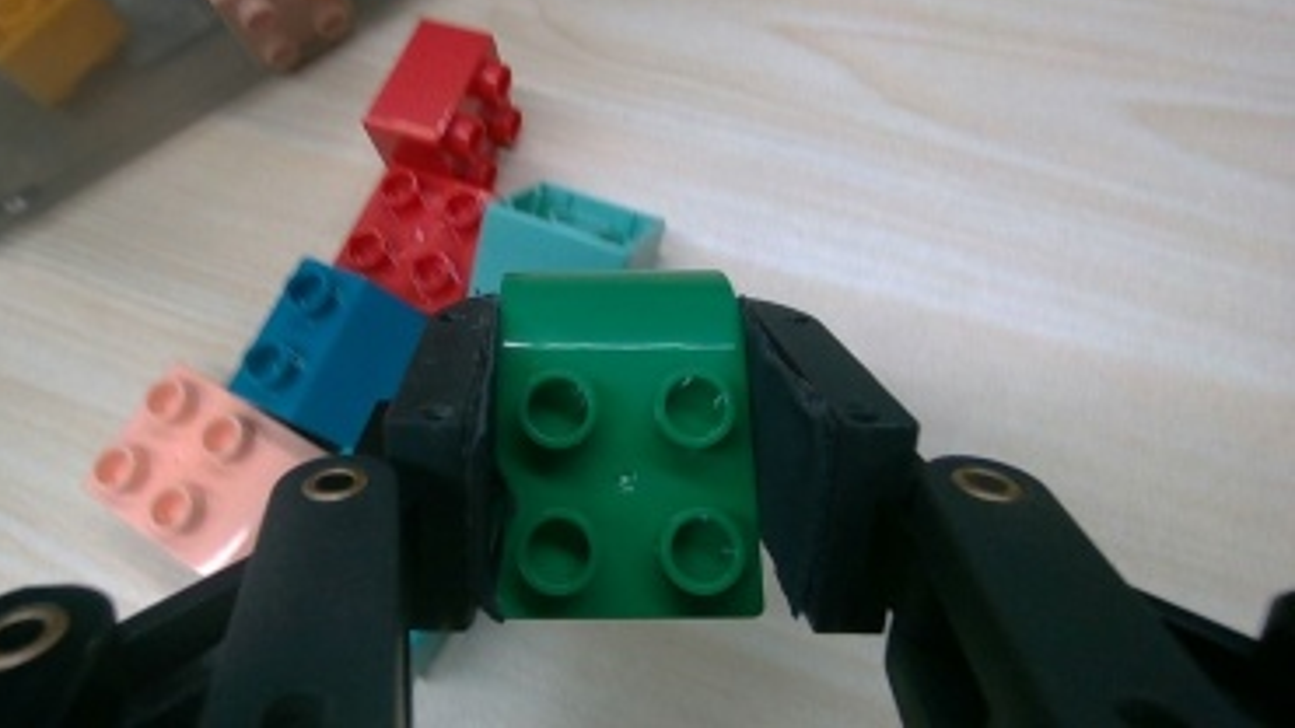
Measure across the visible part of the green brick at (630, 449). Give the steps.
True size: about 4.3 cm
Endpoints: (630, 274), (630, 617)
Size in pixels = 617 - 274 = 343 px
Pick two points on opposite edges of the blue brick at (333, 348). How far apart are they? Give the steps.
True size: about 3.1 cm
Endpoints: (291, 425), (369, 285)
Size in pixels = sqrt((369 - 291)^2 + (425 - 285)^2) = 160 px
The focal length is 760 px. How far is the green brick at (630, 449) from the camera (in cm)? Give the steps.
Depth = focal length * true size / size in pixels = 760 * 4.3 / 343 = 9.5 cm
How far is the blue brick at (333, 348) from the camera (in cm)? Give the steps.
Depth = focal length * true size / size in pixels = 760 * 3.1 / 160 = 14.7 cm
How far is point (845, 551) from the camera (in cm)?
7.5
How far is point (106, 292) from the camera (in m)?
0.196
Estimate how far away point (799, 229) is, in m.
0.180
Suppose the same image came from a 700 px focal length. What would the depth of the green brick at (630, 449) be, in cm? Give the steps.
Depth = focal length * true size / size in pixels = 700 * 4.3 / 343 = 8.8 cm
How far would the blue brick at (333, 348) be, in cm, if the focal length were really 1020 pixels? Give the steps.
Depth = focal length * true size / size in pixels = 1020 * 3.1 / 160 = 19.8 cm
